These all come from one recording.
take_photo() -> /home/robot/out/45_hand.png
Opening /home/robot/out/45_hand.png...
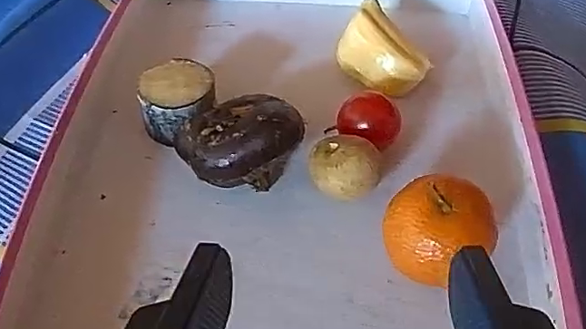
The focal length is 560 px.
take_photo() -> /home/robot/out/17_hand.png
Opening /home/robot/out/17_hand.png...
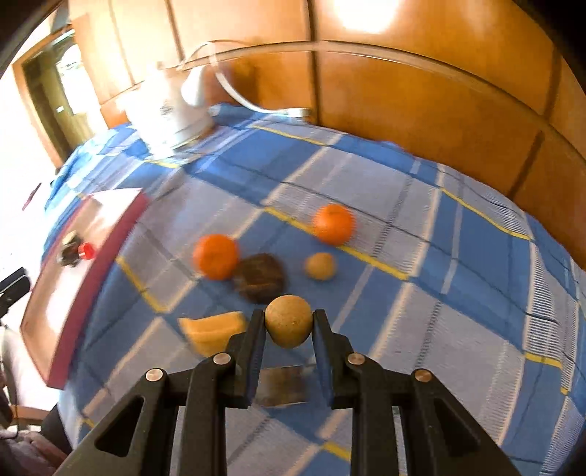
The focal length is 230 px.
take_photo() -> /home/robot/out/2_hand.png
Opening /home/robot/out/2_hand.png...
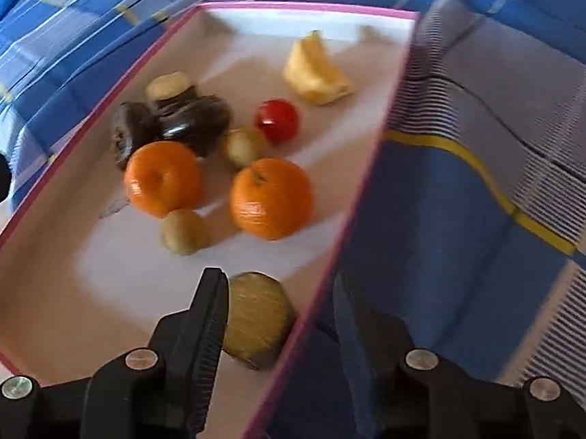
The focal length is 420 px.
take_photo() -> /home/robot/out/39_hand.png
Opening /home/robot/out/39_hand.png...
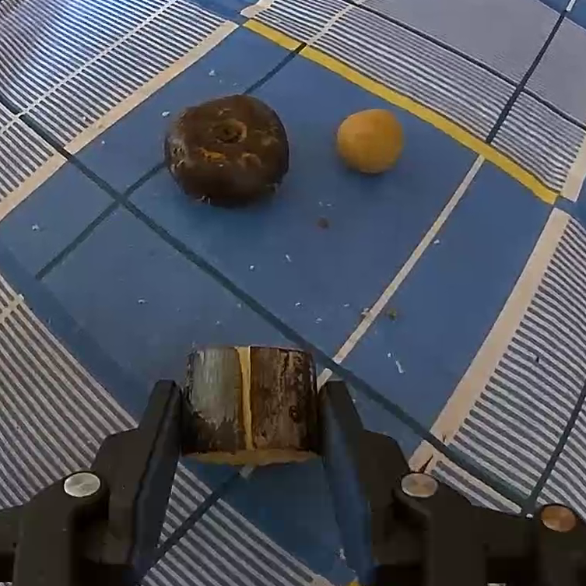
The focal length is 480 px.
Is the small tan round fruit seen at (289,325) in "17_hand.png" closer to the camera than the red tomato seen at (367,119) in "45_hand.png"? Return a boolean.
true
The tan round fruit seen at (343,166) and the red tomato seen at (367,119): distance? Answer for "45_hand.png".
approximately 2.9 cm
